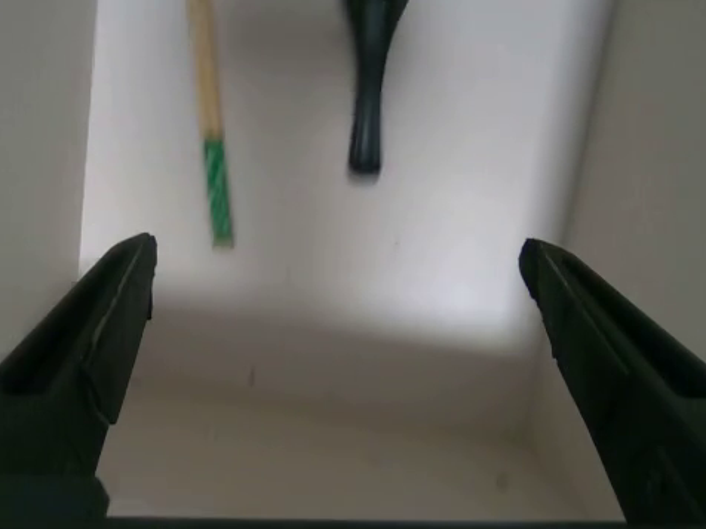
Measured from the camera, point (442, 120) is 0.327 meters away.
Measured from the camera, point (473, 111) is 0.326 meters away.
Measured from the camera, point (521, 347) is 0.351 meters away.
